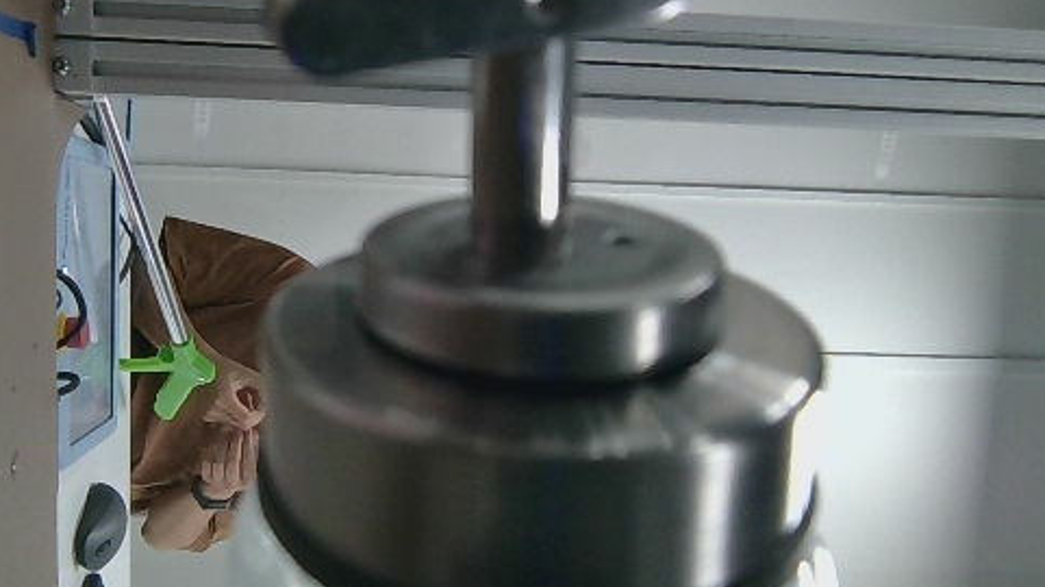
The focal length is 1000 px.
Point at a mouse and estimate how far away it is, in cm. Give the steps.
Pixel: (101, 529)
Edges: (89, 570), (112, 491)
Size in pixels = √((112 − 89)² + (570 − 491)²) = 82 px
True size ≈ 8.8 cm
Depth = focal length × true size / size in pixels = 1000 × 8.8 / 82 = 107.3 cm
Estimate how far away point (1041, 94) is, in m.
0.59
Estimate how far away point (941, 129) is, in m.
0.59
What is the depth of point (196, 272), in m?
1.64
